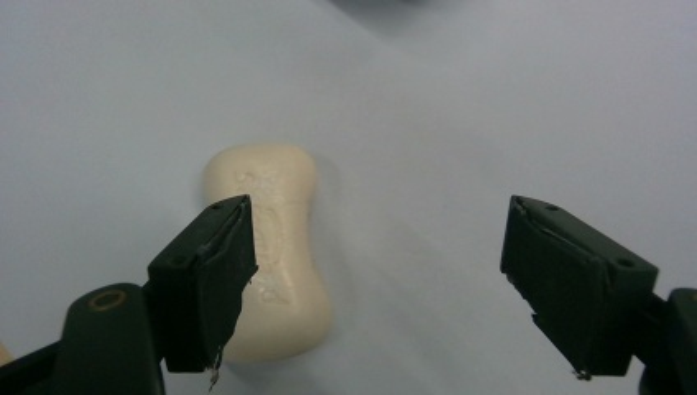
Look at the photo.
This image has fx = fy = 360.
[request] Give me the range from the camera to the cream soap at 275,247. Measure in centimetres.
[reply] Around 14.0 centimetres.
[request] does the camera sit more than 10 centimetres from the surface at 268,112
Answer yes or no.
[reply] Yes.
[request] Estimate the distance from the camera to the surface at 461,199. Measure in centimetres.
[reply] Around 18.5 centimetres.
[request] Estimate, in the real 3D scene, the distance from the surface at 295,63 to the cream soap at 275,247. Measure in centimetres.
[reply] Around 11.5 centimetres.
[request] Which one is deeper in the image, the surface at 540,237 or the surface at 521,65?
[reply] The surface at 521,65.
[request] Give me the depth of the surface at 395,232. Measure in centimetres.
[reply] Around 17.8 centimetres.
